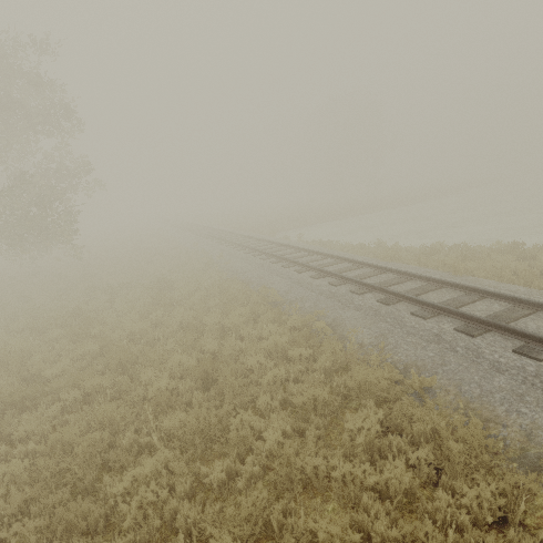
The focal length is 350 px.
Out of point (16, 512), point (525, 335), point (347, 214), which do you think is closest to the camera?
point (16, 512)

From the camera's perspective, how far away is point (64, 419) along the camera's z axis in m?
7.09

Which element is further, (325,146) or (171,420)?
(325,146)

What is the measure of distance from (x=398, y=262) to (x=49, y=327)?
13.0 m

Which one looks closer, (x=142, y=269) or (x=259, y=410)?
(x=259, y=410)

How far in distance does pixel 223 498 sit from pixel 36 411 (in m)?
4.96

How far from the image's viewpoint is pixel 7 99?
19.0 m

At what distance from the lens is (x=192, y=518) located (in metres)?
4.31

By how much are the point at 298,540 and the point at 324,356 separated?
3666 mm

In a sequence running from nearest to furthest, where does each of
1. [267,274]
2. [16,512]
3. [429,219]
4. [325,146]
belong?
[16,512], [267,274], [429,219], [325,146]

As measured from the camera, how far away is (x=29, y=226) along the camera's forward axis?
17.7 m

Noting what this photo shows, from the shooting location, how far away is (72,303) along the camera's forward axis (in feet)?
50.4

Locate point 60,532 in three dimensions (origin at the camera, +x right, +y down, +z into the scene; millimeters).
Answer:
(-2475, 3078, 4269)

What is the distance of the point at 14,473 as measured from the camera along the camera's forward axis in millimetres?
5402

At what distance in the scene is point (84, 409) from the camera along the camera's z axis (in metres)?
7.31

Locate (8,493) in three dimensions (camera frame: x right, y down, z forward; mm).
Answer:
(-3793, 3218, 5283)

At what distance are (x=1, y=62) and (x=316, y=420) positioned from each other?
22.7m

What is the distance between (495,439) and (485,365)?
1.62 meters

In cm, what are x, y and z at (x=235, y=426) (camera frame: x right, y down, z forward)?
(-59, 260, 597)

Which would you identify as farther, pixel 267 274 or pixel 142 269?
pixel 142 269

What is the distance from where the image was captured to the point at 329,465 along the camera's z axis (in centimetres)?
456

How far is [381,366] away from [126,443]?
4.75 meters
